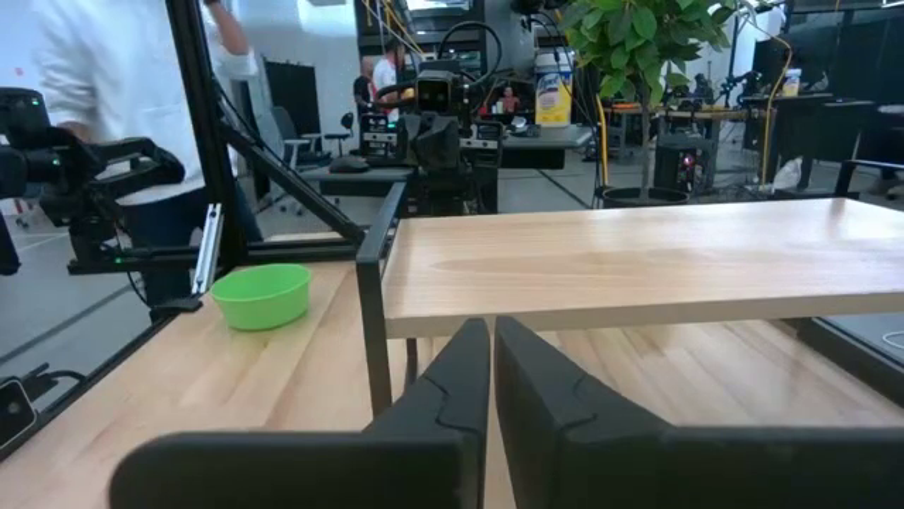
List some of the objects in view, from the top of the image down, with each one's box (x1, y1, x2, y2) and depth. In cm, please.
- green potted plant: [566, 0, 737, 205], 54.0 cm
- yellow container: [535, 48, 572, 126], 136.7 cm
- yellow container: [783, 69, 802, 98], 373.9 cm
- wooden shelf: [384, 199, 904, 338], 27.7 cm
- green bowl: [212, 264, 311, 331], 51.9 cm

